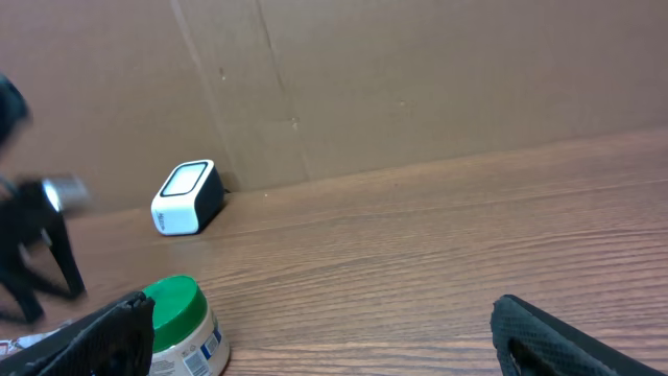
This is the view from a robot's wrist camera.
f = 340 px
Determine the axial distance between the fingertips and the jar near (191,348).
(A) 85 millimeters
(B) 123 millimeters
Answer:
(B)
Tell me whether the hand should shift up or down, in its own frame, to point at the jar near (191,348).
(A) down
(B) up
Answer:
(A)
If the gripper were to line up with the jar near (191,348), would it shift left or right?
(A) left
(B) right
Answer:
(A)
